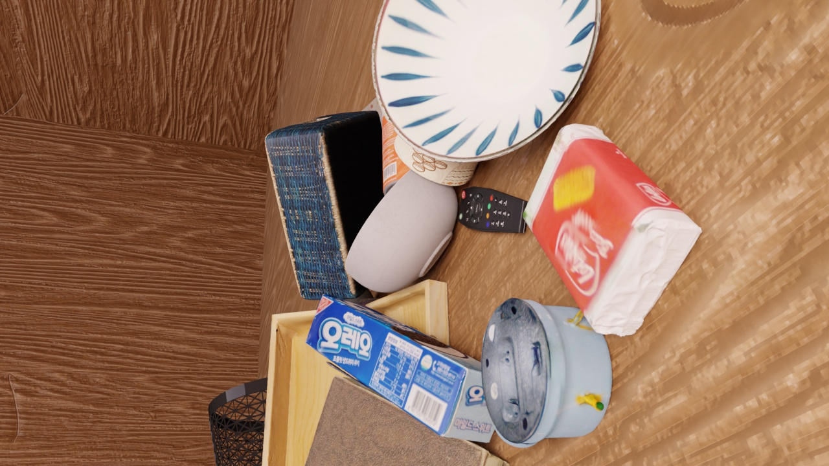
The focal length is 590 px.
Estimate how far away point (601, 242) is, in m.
0.332
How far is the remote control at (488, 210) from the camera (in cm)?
51.7
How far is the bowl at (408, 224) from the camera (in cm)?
58.5
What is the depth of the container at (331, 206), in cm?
66.9
